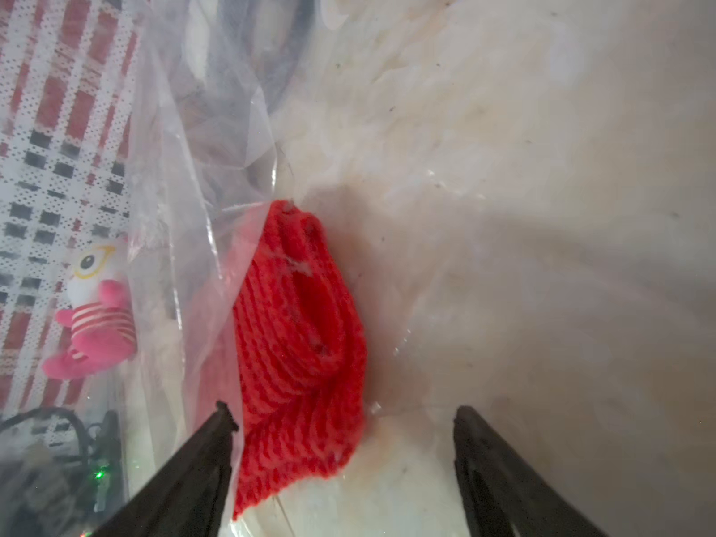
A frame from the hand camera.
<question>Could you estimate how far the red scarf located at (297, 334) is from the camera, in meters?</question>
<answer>~0.13 meters</answer>
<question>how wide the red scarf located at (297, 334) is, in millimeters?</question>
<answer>~61 millimeters</answer>
